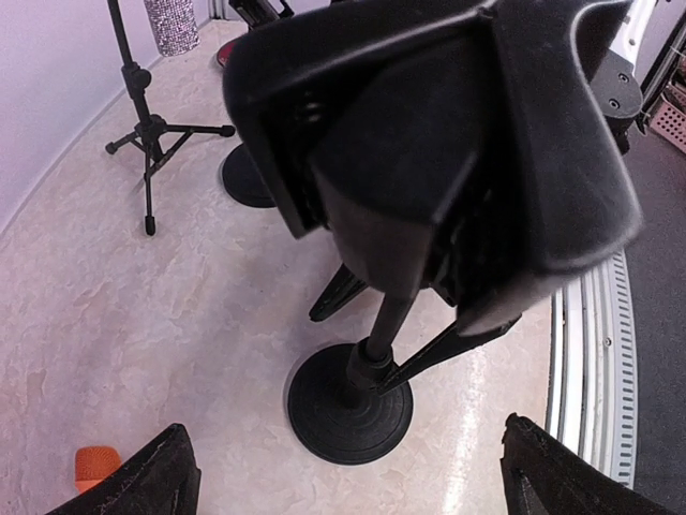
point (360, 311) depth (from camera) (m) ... 0.369
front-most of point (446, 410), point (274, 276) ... point (446, 410)
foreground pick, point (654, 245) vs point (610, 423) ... point (610, 423)
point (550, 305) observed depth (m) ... 0.389
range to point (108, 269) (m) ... 0.368
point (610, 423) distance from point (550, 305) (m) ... 0.155
